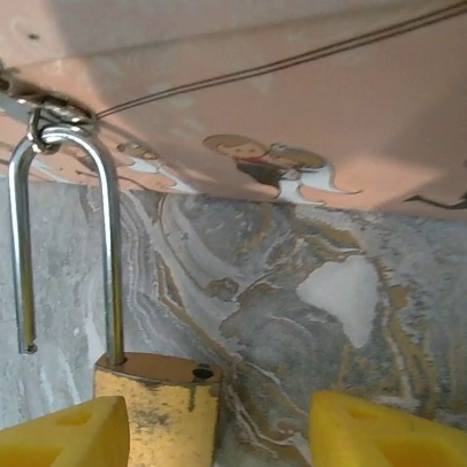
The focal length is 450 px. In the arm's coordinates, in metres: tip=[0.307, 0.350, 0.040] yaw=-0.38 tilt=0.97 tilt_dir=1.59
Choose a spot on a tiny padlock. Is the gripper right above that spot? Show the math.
Tiny padlock: at (170, 393)
Going straight down, the gripper lands at: (259, 418)
Offset right in the picture ≈ -0.011 m
Offset up in the picture ≈ 0.004 m
Picture right, in the arm's axes = (cos(yaw), sin(yaw)) = (cos(-0.38), sin(-0.38)) = (0.929, -0.371)
Picture up, in the arm's axes = (-sin(yaw), cos(yaw)) = (0.371, 0.929)
Move = offset right * picture right + offset up * picture up = -0.011 * (0.929, -0.371) + 0.004 * (0.371, 0.929) = (-0.009, 0.008) m
New position = tip + move = (0.307, 0.350) + (-0.009, 0.008) = (0.298, 0.358) m
Distance to move = sqrt((-0.009)^2 + 0.008^2) = 0.012 m
Lined up (within 0.02 m)? 0.012 < 0.02, so yes
